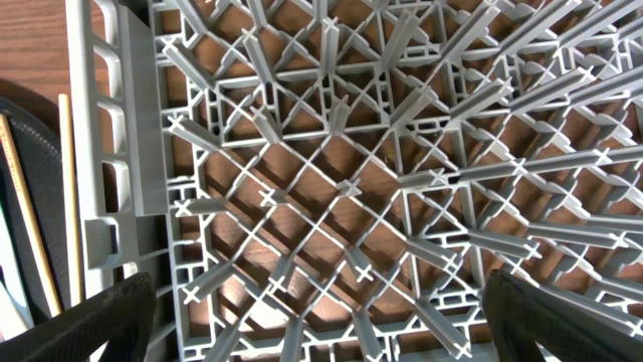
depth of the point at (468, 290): 10.7 inches
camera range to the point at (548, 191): 11.2 inches
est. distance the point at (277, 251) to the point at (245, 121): 4.6 inches
